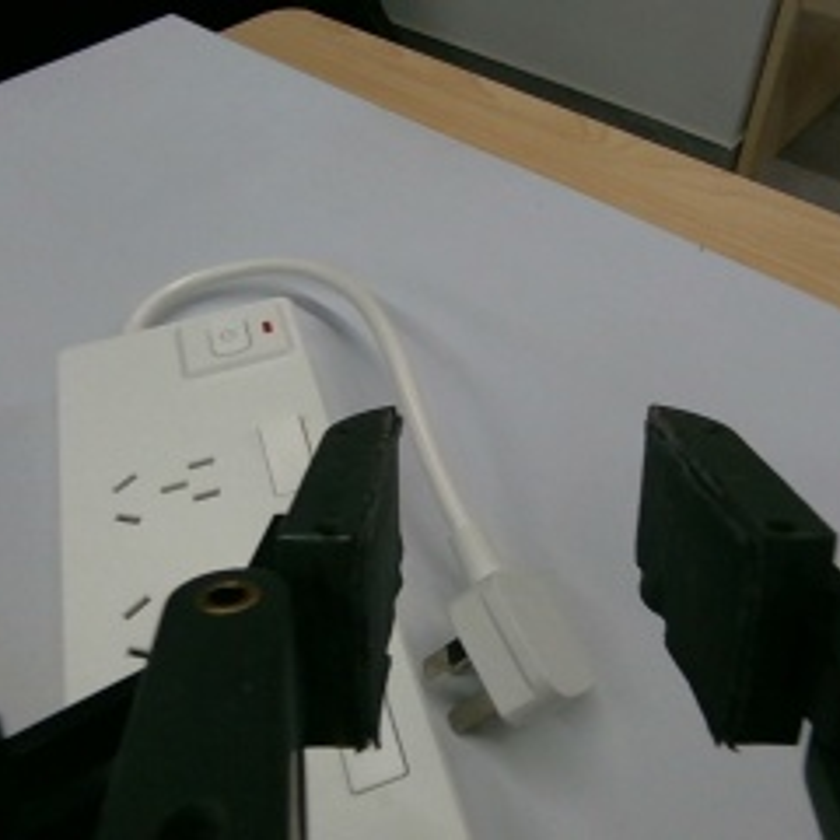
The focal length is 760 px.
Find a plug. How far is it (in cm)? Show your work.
Location: (516, 649)
Endpoints: (466, 593), (531, 713)
Apparent size = √((531 - 466)² + (713 - 593)²) = 136 px
Real size ≈ 3.2 cm
Depth = focal length × real size / apparent size = 760 × 3.2 / 136 = 17.9 cm
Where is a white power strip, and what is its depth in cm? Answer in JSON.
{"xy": [194, 421], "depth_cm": 24.7}
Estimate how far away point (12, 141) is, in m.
0.415
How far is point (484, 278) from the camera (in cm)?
32.9
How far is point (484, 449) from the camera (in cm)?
26.8
